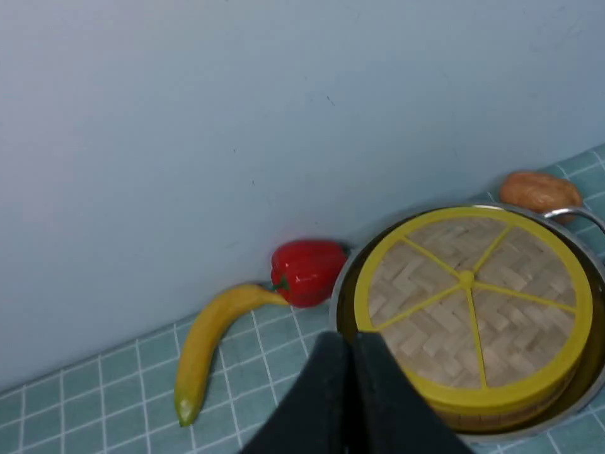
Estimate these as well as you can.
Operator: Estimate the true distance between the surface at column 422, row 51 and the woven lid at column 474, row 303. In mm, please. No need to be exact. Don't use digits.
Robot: Two hundred thirty-six millimetres
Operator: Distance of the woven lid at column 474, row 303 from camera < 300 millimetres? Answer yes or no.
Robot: No
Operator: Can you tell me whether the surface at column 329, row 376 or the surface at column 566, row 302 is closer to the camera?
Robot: The surface at column 329, row 376
